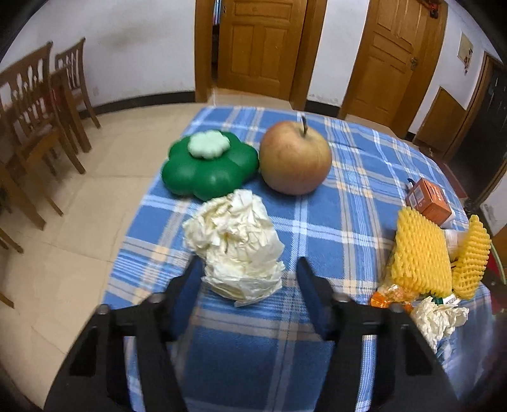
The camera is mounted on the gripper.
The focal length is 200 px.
**In the picture, would the apple be moved right or left to get to the green flower-shaped box @ (x=209, y=165)? Return JSON.**
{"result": "left"}

**Hey, can you tell me if the crumpled white paper ball is narrower than 2.1 centimeters? Return JSON.**
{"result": false}

**If the robot picked up the green flower-shaped box @ (x=209, y=165), which way would it have to carry it in the image to reach the crumpled white paper ball, down or up? Return JSON.**
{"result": "down"}

